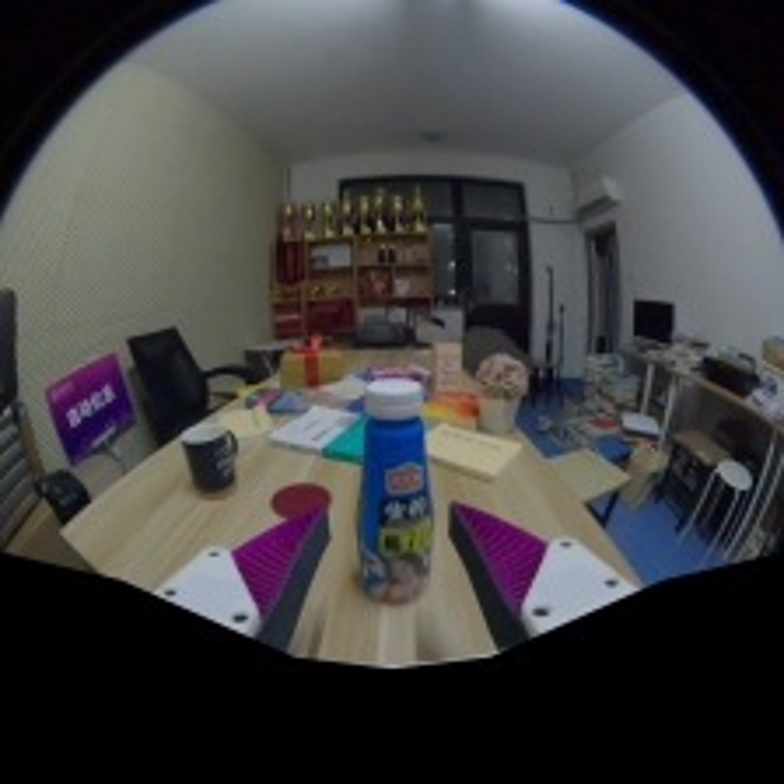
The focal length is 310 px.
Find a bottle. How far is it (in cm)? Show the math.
Pixel: (397, 509)
Edges: (362, 491), (428, 491)
Span in pixels = 428 - 362 = 66 px
True span: about 5.1 cm
Depth = focal length * true span / span in pixels = 310 * 5.1 / 66 = 24.0 cm
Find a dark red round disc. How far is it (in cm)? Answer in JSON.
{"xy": [295, 498], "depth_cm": 41.9}
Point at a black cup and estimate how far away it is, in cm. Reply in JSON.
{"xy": [211, 449], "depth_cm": 38.0}
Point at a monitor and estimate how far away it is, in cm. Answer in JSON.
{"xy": [649, 327], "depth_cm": 190.8}
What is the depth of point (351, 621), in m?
0.220
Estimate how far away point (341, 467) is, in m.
0.523
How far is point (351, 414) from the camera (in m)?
0.714
